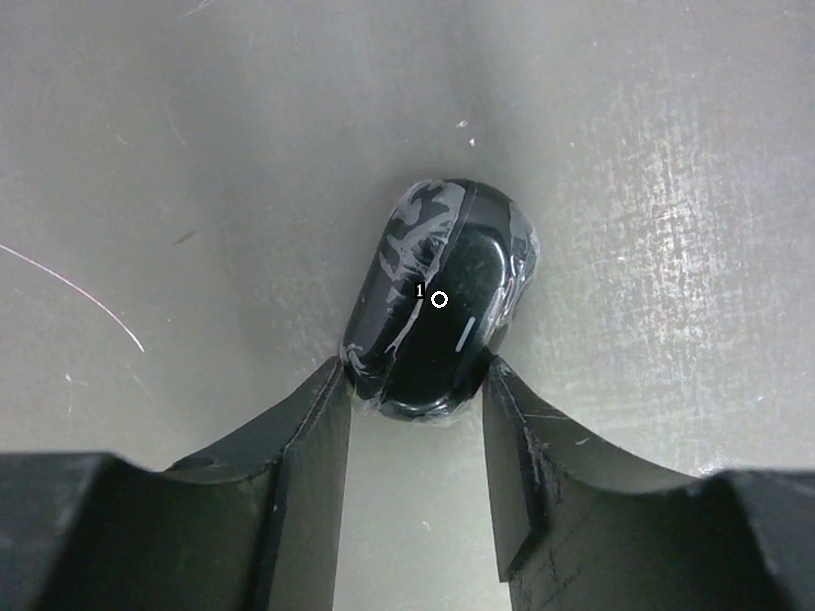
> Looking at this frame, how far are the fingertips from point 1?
Looks like 3.6 centimeters.
